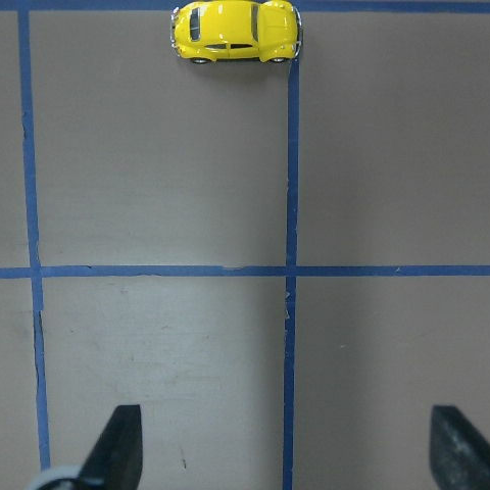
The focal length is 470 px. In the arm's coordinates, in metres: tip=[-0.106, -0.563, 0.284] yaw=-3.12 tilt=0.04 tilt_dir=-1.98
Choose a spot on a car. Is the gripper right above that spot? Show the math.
Car: pixel (218, 30)
Where the gripper would land: (255, 284)
Gap right in the picture ~ -0.027 m
Gap up in the picture ~ 0.220 m
Picture right, in the arm's axes = (cos(yaw), sin(yaw)) = (cos(-3.12), sin(-3.12)) = (-1.000, -0.022)
Picture up, in the arm's axes = (-sin(yaw), cos(yaw)) = (0.022, -1.000)
Move = gap right * picture right + gap up * picture up = -0.027 * (-1.000, -0.022) + 0.220 * (0.022, -1.000) = (0.032, -0.219) m
Target = tip + move = (-0.106, -0.563) + (0.032, -0.219) = (-0.074, -0.782) m
Length of the move = sqrt(0.032**2 + (-0.219)**2) = 0.221 m
Lined up (within 0.02 m)? 0.221 >= 0.02, so no
